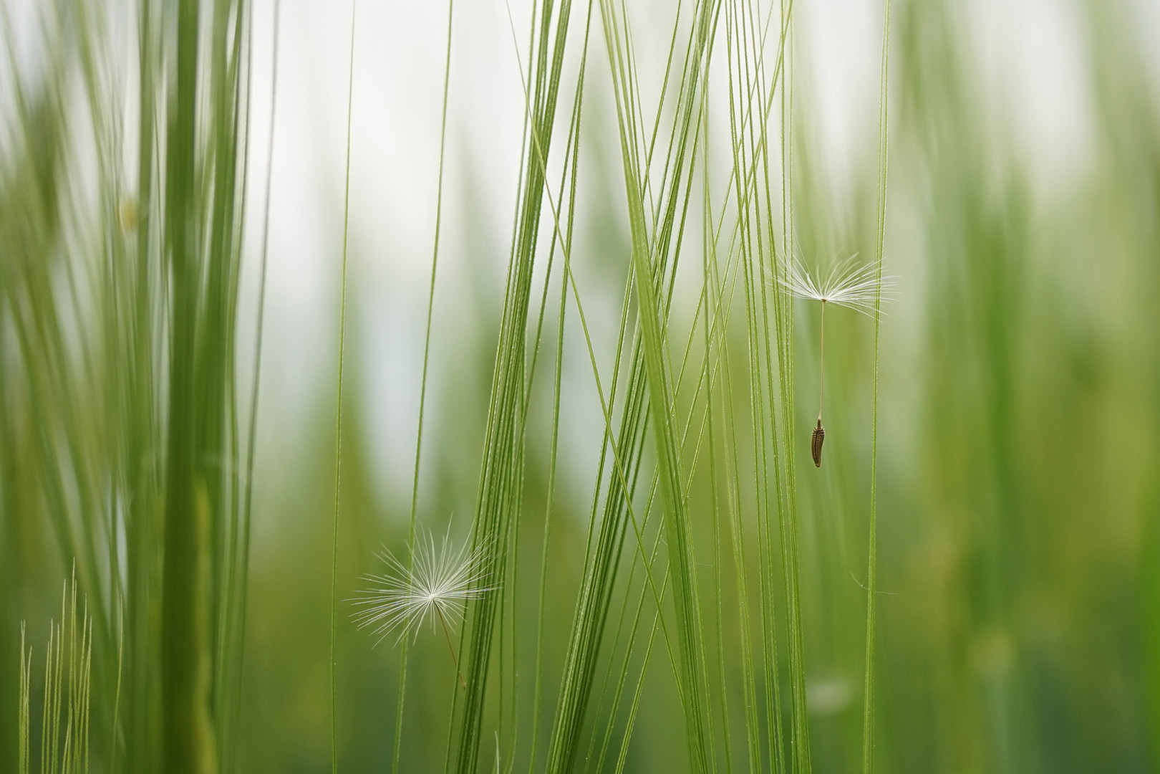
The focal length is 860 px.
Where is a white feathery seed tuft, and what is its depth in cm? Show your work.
Location: (421, 588)
Edges: (354, 618), (486, 556)
Size in the image = sqrt((486 - 354)**2 + (618 - 556)**2) = 146 px
Real size ~ 1.1 cm
Distance from the camera = focal length * real size / size in the image = 860 * 1.1 / 146 = 6.5 cm
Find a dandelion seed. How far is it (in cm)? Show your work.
Location: (840, 295)
Edges: (815, 464), (854, 253)
Size in the image = sqrt((854 - 815)**2 + (464 - 253)**2) = 215 px
Real size ~ 1.6 cm
Distance from the camera = focal length * real size / size in the image = 860 * 1.6 / 215 = 6.4 cm
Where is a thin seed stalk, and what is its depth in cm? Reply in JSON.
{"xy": [451, 648], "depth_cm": 5.7}
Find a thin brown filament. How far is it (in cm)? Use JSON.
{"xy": [823, 360], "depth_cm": 6.6}
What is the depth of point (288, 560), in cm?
6.7
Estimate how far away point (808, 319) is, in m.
0.067
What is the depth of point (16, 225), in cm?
6.8
